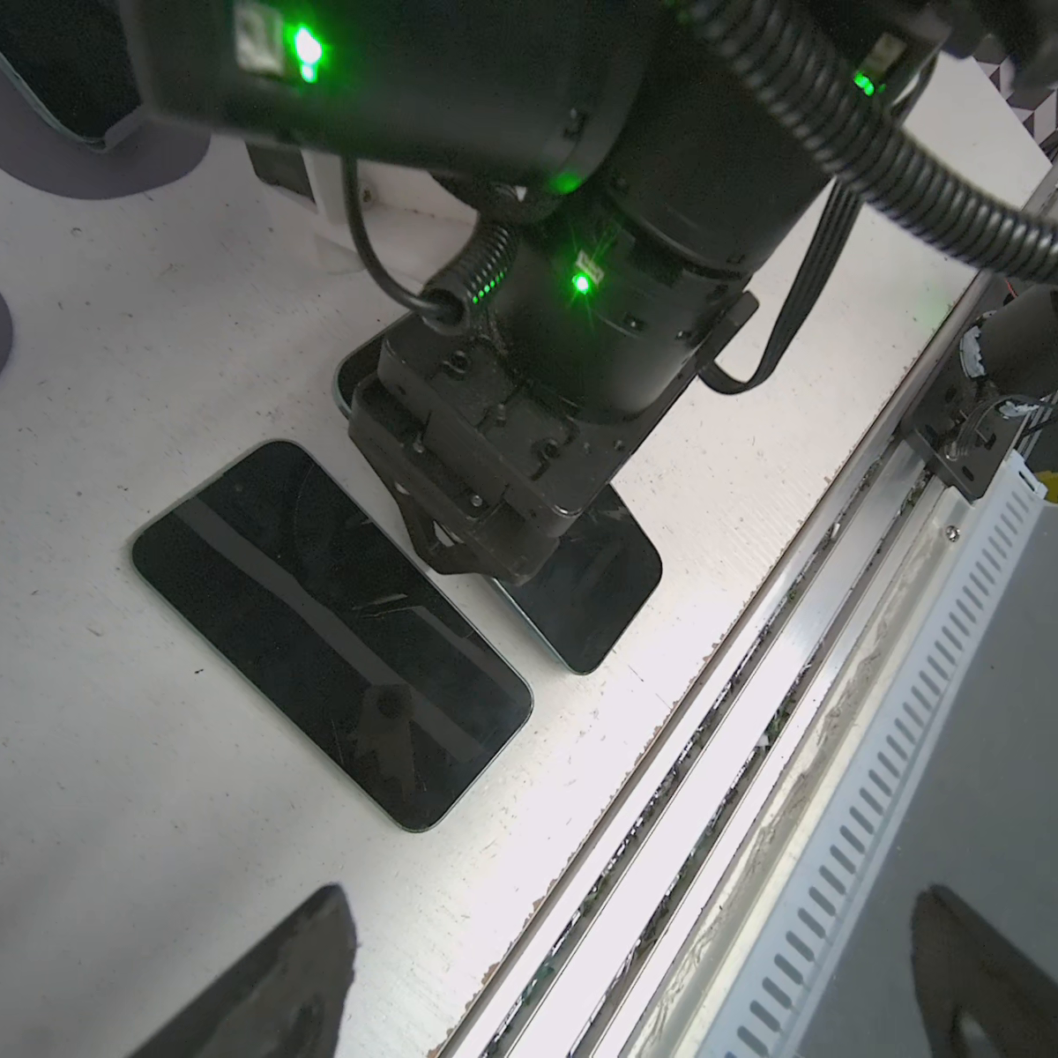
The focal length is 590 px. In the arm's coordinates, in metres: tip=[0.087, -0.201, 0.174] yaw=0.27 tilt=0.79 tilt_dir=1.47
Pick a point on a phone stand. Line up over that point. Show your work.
Phone stand: pixel (160, 152)
Where the gripper would land: (474, 814)
Gap right in the picture ≈ -0.145 m
Gap up in the picture ≈ 0.251 m
Picture right, in the arm's axes = (cos(yaw), sin(yaw)) = (cos(0.27), sin(0.27)) = (0.964, 0.267)
Picture up, in the arm's axes = (-sin(yaw), cos(yaw)) = (-0.267, 0.964)
Move = gap right * picture right + gap up * picture up = -0.145 * (0.964, 0.267) + 0.251 * (-0.267, 0.964) = (-0.207, 0.203) m
Target = tip + move = (0.087, -0.201) + (-0.207, 0.203) = (-0.120, 0.002) m
Distance to move = sqrt((-0.207)^2 + 0.203^2) = 0.290 m
Lined up to begin with (within 0.02 m)? 0.290 >= 0.02, so no
